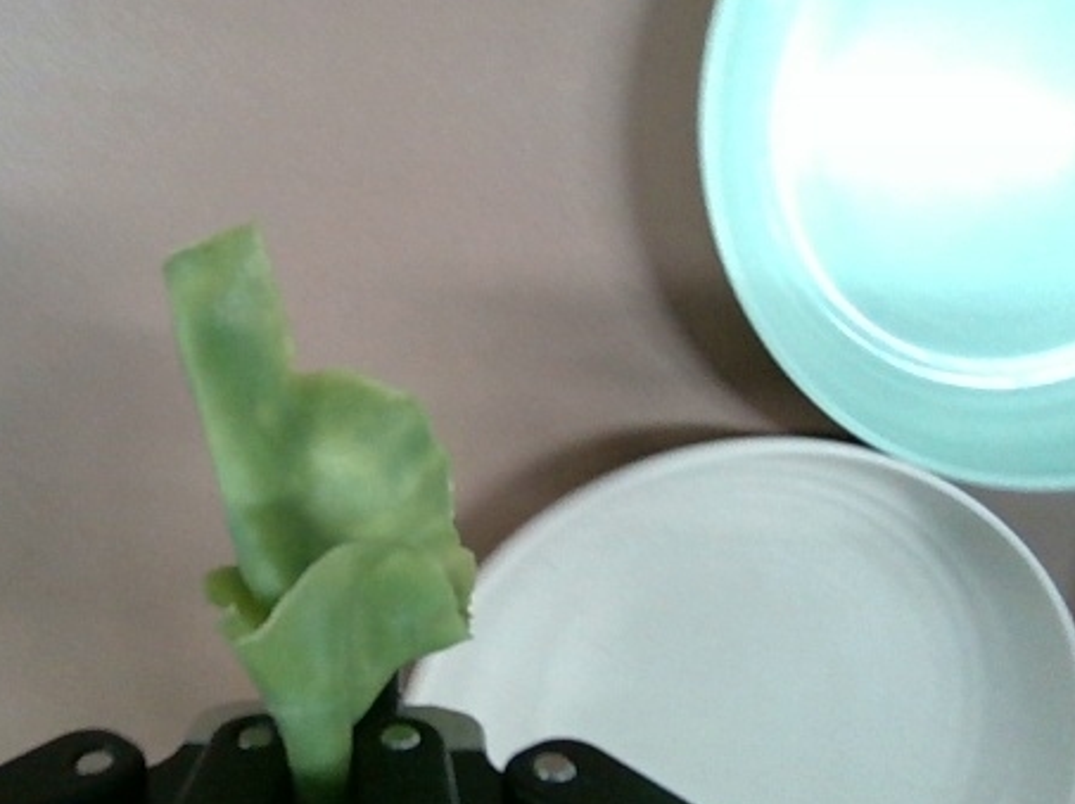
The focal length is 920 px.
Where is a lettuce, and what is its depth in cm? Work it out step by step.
Pixel: (350, 582)
Opposite edges: (249, 227), (372, 700)
Size in the image = sqrt((372 - 249)^2 + (700 - 227)^2) = 489 px
Actual size: about 6.7 cm
Distance from the camera = focal length * actual size / size in the image = 920 * 6.7 / 489 = 12.6 cm
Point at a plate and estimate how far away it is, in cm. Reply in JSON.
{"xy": [789, 624], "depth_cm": 26.6}
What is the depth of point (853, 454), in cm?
24.3
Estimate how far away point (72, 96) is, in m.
0.24
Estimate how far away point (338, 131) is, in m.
0.24
